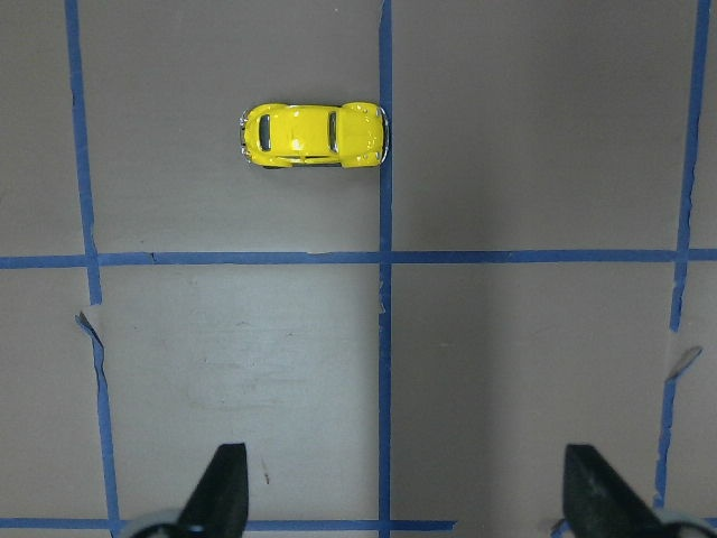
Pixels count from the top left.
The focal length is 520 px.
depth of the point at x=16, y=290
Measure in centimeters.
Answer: 43.1 centimeters.
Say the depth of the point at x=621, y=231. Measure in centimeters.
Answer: 42.0 centimeters.
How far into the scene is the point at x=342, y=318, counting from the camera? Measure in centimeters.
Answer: 43.4 centimeters.
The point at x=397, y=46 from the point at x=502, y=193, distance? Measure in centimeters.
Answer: 14.1 centimeters.
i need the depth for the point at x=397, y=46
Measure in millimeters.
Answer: 401 millimeters.
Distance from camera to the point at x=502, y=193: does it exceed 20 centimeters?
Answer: Yes.
